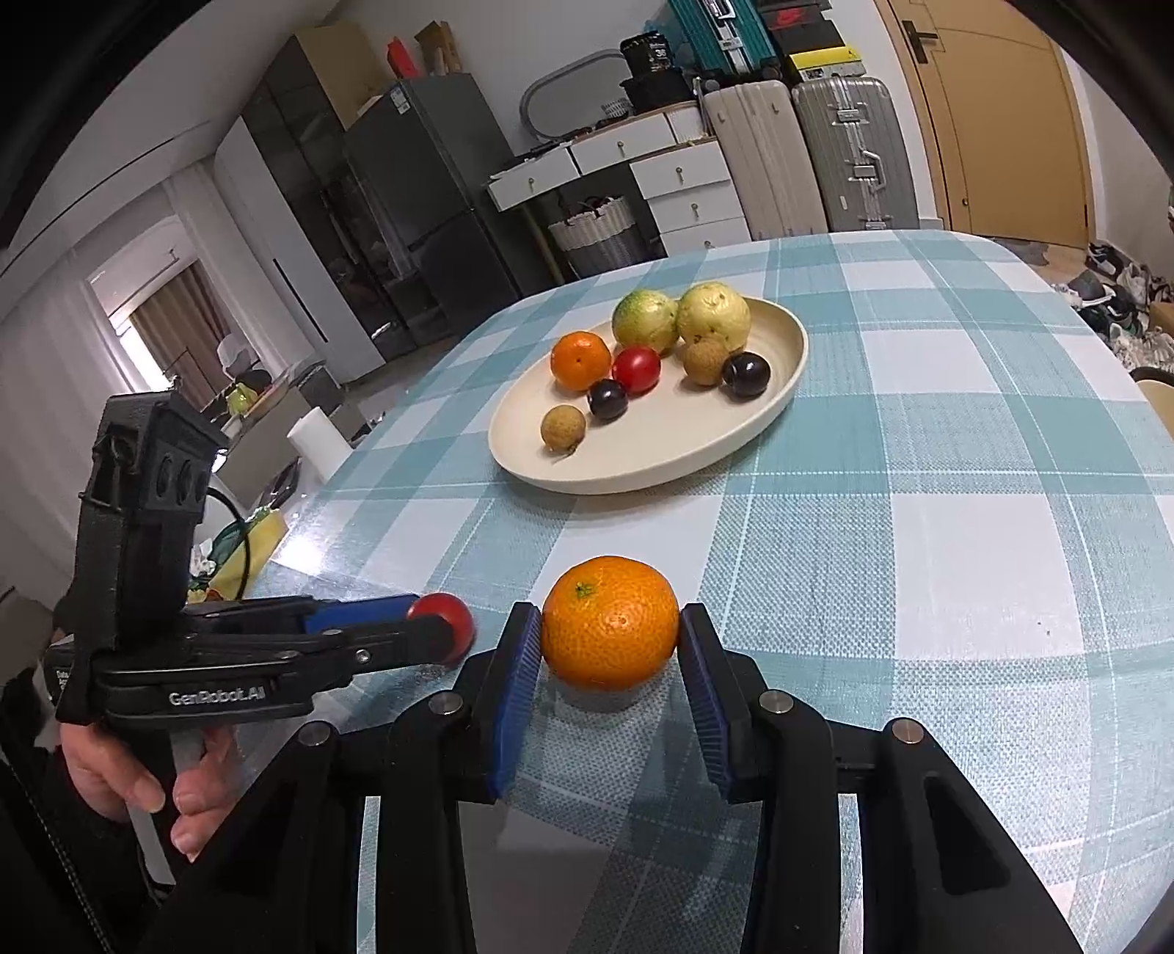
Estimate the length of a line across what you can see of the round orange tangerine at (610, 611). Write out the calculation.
Real size ~ 3.8 cm
Edges: (607, 691), (613, 556)
Apparent size = sqrt((613 - 607)**2 + (691 - 556)**2) = 135 px
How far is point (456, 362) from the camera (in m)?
0.53
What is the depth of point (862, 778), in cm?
6.3
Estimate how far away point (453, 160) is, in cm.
162.5
